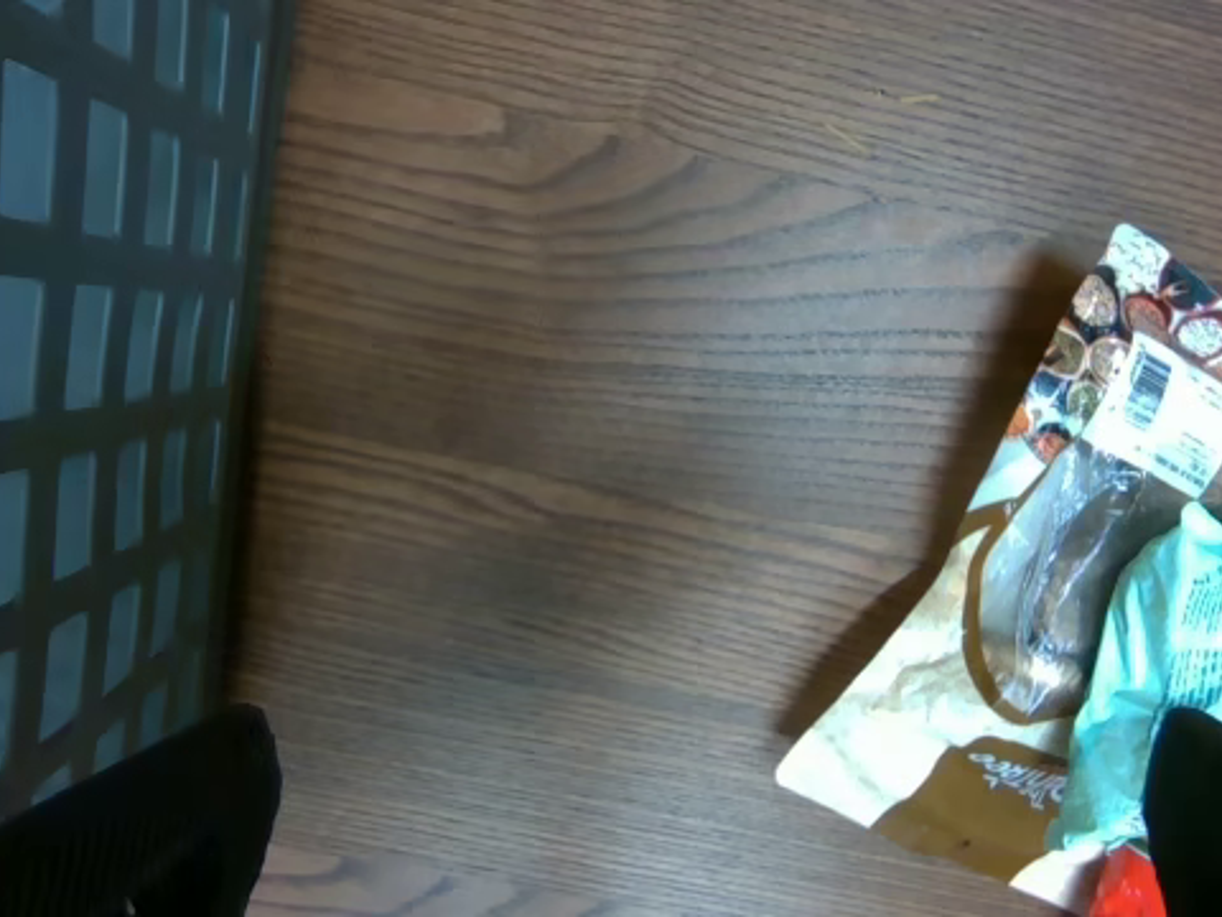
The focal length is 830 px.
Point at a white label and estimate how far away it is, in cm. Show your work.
Pixel: (1164, 419)
Edges: (1141, 468), (1193, 371)
Size in pixels = √((1193 − 1141)² + (468 − 371)²) = 110 px
Physical size ≈ 3.6 cm
Distance from the camera = focal length × physical size ÷ size in pixels = 830 × 3.6 ÷ 110 = 27.2 cm
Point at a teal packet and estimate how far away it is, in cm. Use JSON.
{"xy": [1197, 587], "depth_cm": 26.2}
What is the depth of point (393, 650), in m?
0.308
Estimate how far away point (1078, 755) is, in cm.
27.0
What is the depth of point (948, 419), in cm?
30.6
